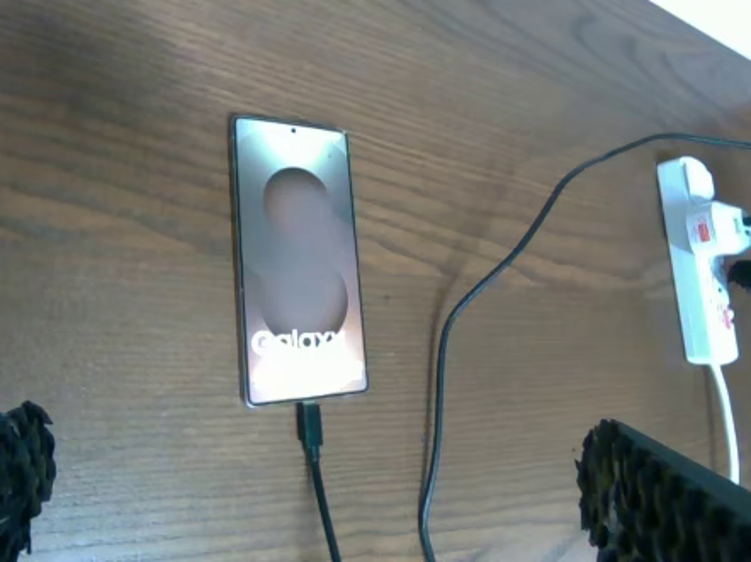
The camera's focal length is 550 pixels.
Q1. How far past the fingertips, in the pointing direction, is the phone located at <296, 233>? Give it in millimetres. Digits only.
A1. 227

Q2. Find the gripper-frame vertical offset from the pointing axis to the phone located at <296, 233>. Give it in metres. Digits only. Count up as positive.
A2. -0.058

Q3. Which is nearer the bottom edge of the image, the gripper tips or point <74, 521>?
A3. point <74, 521>

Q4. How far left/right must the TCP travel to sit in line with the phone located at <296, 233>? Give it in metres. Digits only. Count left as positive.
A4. 0.012

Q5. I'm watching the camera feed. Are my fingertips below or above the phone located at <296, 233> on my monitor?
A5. below

